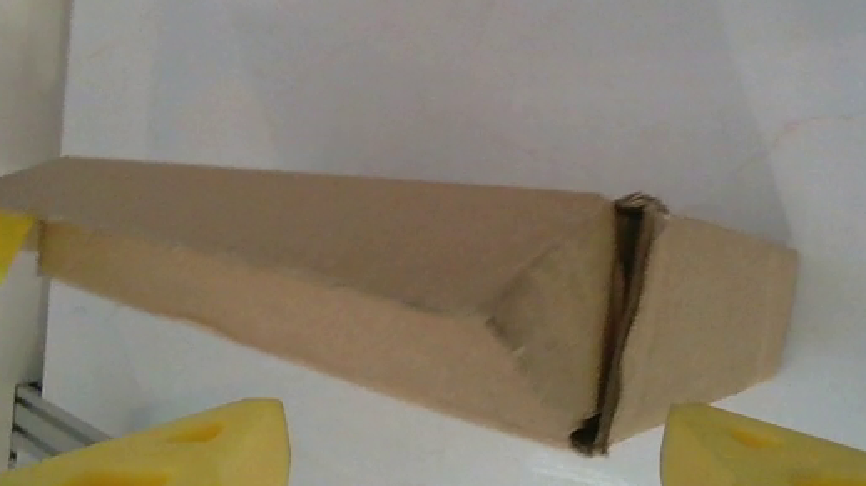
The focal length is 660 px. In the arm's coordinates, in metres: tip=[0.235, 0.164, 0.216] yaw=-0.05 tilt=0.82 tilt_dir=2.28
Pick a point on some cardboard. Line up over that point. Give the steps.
Cardboard: pixel (530, 313)
Spot straight below the gripper: (662, 365)
Error right in the image ~ -0.007 m
Error up in the image ~ 0.016 m
Image right, in the arm's axes = (cos(yaw), sin(yaw)) = (cos(-0.05), sin(-0.05)) = (0.999, -0.050)
Image up, in the arm's axes = (-sin(yaw), cos(yaw)) = (0.050, 0.999)
Move = error right * image right + error up * image up = -0.007 * (0.999, -0.050) + 0.016 * (0.050, 0.999) = (-0.006, 0.016) m
Target = tip + move = (0.235, 0.164) + (-0.006, 0.016) = (0.229, 0.180) m
Distance to move = sqrt((-0.006)**2 + 0.016**2) = 0.017 m
Lined up to begin with (within 0.02 m)? 0.017 < 0.02, so yes
